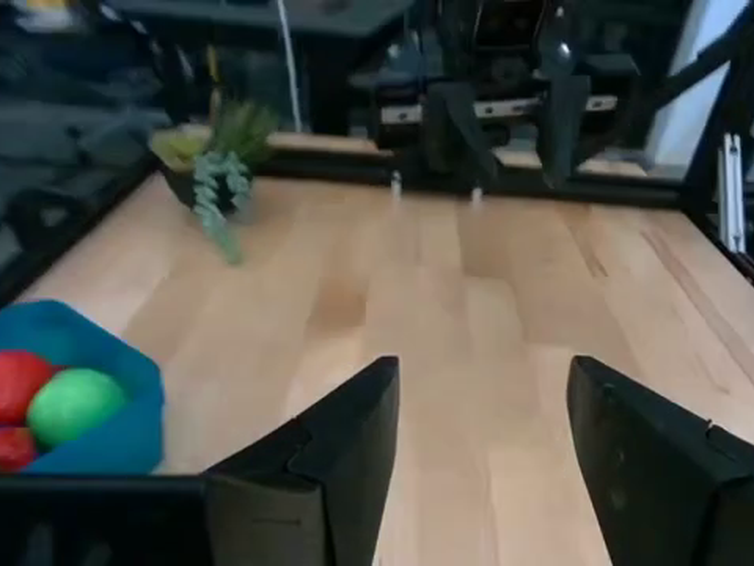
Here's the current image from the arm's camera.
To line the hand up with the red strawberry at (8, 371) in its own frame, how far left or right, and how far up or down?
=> Left by 25.3 centimetres; down by 8.7 centimetres
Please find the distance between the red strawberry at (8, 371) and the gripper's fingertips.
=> Roughly 30.9 centimetres
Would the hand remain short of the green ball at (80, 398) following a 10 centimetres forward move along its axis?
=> Yes
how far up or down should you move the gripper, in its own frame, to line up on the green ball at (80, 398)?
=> Down by 10.1 centimetres
